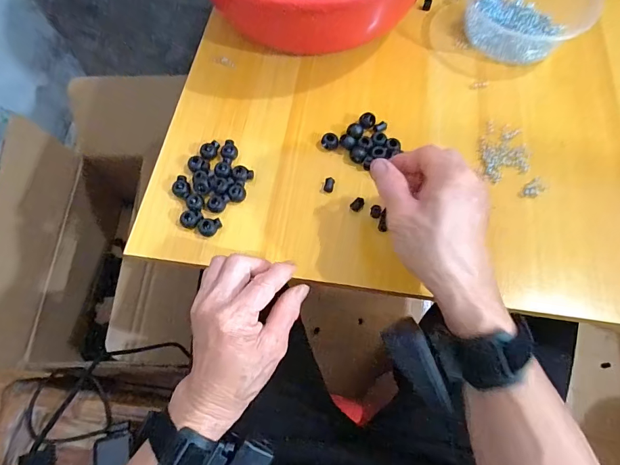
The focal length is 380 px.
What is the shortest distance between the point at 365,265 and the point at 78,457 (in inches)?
20.52

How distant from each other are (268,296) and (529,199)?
0.923 ft

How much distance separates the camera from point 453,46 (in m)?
0.466

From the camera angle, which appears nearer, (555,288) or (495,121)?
(555,288)

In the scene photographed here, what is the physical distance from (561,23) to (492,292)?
0.417m

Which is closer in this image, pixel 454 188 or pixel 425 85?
pixel 454 188

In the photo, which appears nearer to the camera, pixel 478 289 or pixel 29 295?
pixel 478 289

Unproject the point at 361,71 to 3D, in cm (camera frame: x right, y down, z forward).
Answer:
(6.1, -19.4, 45.4)

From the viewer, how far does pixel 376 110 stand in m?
0.431

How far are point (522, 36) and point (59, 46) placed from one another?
100.6 cm

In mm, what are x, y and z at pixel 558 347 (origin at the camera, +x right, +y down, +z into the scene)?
(272, 127, 414)

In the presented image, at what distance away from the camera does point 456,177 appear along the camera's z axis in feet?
0.854

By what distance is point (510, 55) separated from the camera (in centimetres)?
44.9

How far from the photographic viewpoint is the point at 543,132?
0.418 m

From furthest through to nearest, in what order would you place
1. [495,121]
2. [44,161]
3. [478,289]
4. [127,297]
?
[44,161] > [127,297] > [495,121] > [478,289]

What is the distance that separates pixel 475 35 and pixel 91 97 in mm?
685

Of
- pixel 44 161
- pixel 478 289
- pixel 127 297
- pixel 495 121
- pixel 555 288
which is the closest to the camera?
pixel 478 289

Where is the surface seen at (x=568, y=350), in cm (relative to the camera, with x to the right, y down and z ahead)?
(28.5, 13.0, 41.6)

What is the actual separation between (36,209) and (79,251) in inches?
4.92

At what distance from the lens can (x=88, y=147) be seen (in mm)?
760

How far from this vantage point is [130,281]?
605 millimetres

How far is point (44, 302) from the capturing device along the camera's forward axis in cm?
67.2

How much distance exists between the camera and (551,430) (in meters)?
0.237
